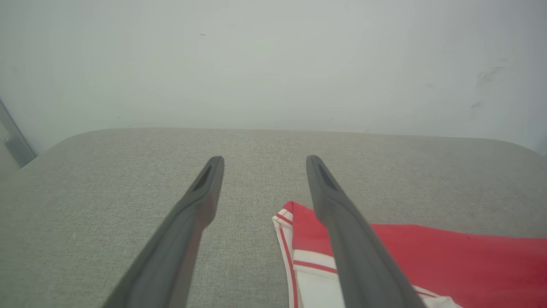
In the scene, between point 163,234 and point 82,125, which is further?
point 82,125

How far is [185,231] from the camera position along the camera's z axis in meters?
0.065

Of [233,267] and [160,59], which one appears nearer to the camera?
[233,267]

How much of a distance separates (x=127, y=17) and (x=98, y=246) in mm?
508

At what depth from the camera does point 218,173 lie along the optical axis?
9.2 cm

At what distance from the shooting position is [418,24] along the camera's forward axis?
0.516 meters

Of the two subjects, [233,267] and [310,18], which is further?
[310,18]

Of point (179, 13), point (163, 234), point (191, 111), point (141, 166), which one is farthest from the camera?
point (191, 111)

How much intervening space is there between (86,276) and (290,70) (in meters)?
0.546

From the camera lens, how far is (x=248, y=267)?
8.13 inches

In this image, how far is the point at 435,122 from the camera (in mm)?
680

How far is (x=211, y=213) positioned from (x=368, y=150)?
0.380 metres

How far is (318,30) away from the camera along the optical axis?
51.2cm

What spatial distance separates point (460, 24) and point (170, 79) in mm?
779

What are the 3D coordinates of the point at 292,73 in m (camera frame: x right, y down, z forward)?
(0.053, -0.198, 0.566)

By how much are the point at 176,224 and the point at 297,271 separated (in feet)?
0.586

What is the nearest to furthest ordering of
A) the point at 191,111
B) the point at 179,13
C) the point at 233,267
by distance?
the point at 233,267 < the point at 179,13 < the point at 191,111

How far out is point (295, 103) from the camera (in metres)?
0.615

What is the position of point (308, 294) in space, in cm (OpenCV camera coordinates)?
(3.3, 13.6, 18.9)

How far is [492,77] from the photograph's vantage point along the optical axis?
602 millimetres

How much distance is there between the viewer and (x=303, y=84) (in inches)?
23.05

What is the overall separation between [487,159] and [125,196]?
641mm

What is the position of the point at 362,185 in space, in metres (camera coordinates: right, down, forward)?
(0.134, 0.057, 0.311)
